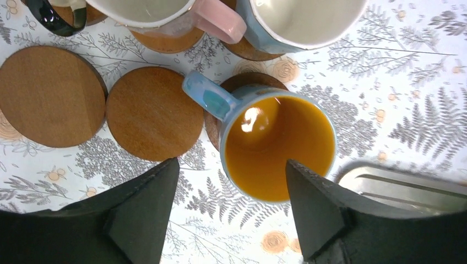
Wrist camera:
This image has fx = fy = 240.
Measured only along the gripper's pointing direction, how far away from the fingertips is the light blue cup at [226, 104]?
4.2 cm.
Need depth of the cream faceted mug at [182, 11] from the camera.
14.4 cm.
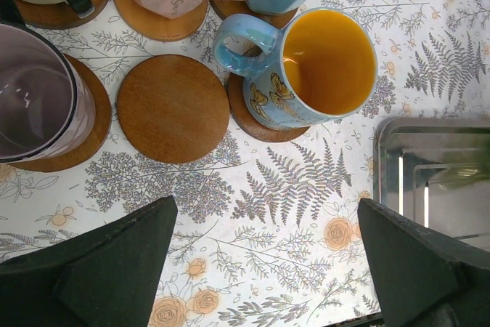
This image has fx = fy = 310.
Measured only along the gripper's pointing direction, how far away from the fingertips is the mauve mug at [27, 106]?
13.0 cm.
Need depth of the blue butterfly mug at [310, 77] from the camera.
33.5 cm.
